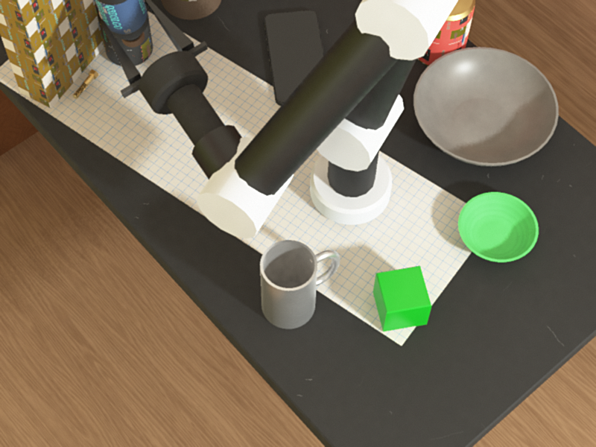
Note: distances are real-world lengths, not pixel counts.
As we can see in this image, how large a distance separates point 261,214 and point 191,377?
0.992 m

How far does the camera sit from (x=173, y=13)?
5.259ft

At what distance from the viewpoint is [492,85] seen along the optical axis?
5.052 feet

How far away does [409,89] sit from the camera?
154.6 centimetres

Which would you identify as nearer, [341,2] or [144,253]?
[341,2]

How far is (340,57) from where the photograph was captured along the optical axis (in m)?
1.139

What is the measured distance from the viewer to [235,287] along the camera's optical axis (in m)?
1.393

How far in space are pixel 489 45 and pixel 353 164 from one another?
0.728 meters

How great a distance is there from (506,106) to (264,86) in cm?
33.1

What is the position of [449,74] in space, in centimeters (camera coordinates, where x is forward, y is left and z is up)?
(153.2, -20.7, 20.3)

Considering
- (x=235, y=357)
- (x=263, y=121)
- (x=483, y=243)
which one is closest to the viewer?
(x=483, y=243)

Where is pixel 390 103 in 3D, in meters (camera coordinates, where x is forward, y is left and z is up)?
(1.242, -0.103, 0.132)

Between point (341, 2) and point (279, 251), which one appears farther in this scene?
point (341, 2)

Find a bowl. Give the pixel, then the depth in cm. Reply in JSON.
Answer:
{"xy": [486, 106], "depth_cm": 152.9}

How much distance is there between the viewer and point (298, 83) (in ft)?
5.046

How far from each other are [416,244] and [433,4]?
427 mm

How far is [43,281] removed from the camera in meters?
2.294

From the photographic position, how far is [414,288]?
1333 millimetres

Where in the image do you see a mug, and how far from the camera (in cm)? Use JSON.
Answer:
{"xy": [292, 273], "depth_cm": 137.2}
